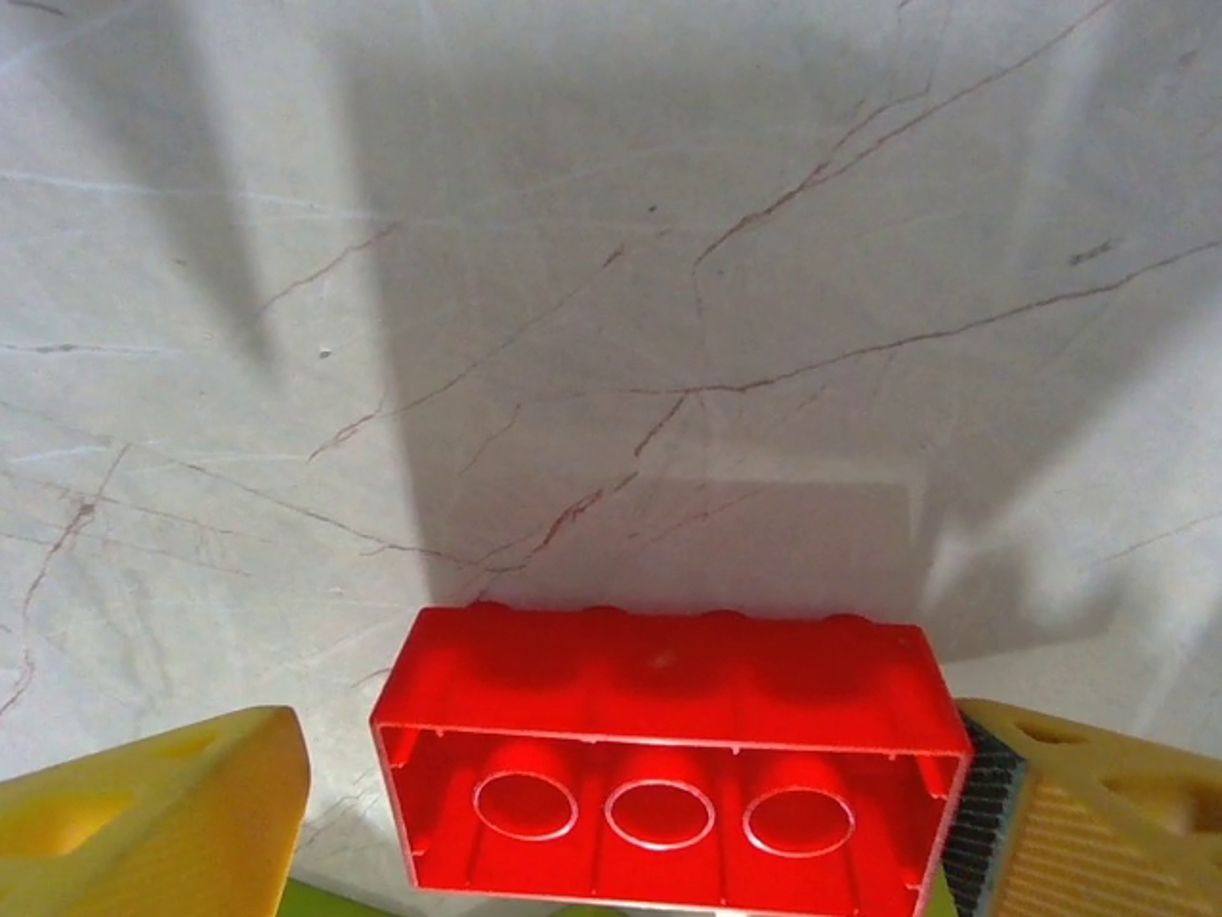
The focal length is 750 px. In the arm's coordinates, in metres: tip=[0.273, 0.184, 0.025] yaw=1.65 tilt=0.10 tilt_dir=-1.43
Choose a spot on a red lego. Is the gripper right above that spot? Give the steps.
Red lego: pixel (608, 772)
Where the gripper would land: (614, 744)
Offset right in the image ≈ 0.000 m
Offset up in the image ≈ 0.000 m
Image right, in the arm's axes = (cos(yaw), sin(yaw)) = (cos(1.65), sin(1.65)) = (-0.079, 0.997)
Image up, in the arm's axes = (-sin(yaw), cos(yaw)) = (-0.997, -0.079)
Move = offset right × image right + offset up × image up = 0.000 × (-0.079, 0.997) + 0.000 × (-0.997, -0.079) = (0.000, 0.000) m
Target = tip + move = (0.273, 0.184) + (0.000, 0.000) = (0.273, 0.184) m
Length of the move = √(0.000² + 0.000²) = 0.000 m
Lined up (within 0.02 m)? 0.000 < 0.02, so yes
